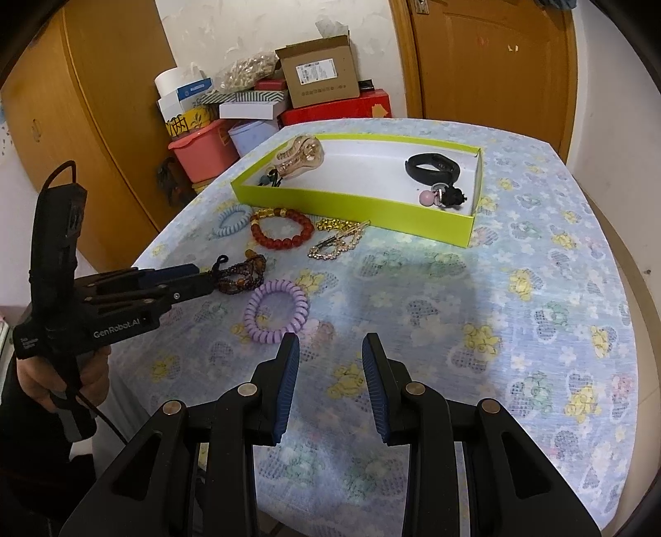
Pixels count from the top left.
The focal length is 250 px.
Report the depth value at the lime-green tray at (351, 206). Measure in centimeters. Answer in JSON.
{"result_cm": 21.9}
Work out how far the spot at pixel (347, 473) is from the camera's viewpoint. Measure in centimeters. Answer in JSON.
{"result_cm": 10.8}
